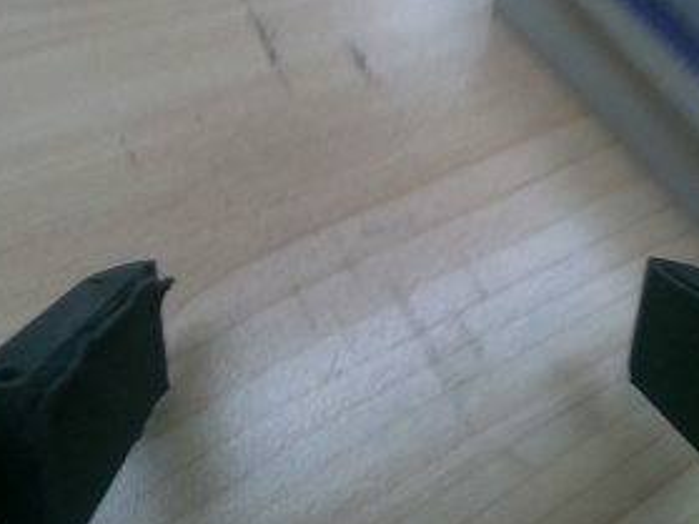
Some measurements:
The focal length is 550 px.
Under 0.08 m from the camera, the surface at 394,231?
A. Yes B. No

B

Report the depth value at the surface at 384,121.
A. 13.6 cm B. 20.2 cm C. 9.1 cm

A

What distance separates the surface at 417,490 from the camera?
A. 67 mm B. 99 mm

B

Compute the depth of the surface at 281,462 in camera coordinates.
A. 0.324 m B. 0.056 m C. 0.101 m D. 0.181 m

C

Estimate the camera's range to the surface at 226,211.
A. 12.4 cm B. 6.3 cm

A

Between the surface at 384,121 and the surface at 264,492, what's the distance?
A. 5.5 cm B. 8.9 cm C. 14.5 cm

B

